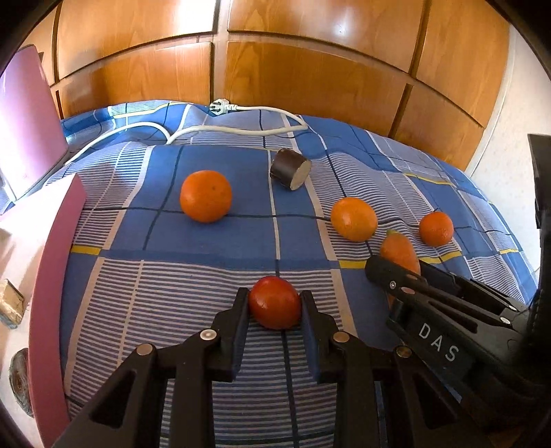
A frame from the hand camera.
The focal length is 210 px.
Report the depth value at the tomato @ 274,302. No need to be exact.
4 inches

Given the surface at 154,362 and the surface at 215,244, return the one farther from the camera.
The surface at 215,244

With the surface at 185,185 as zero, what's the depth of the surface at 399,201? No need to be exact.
3 inches

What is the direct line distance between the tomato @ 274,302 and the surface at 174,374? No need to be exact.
2 inches

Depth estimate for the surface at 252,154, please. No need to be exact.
9 inches

